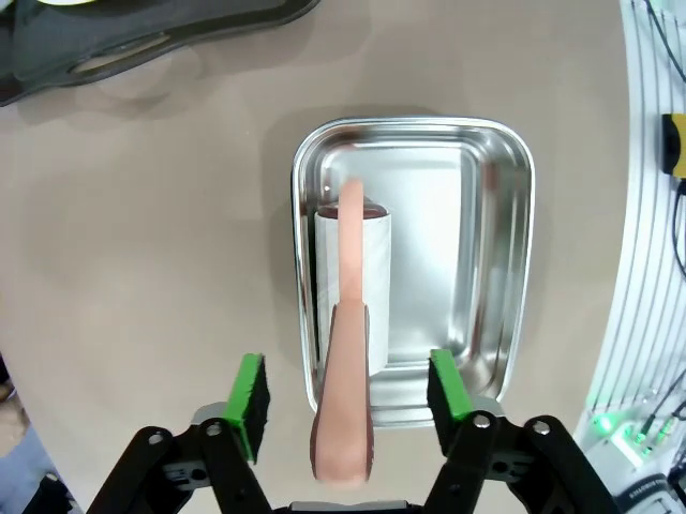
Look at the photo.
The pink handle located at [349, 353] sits 14cm from the camera.
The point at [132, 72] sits 22cm from the camera.
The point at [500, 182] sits 22cm from the camera.
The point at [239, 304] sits 27cm from the camera.
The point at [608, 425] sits 47cm from the camera.
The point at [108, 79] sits 22cm from the camera.
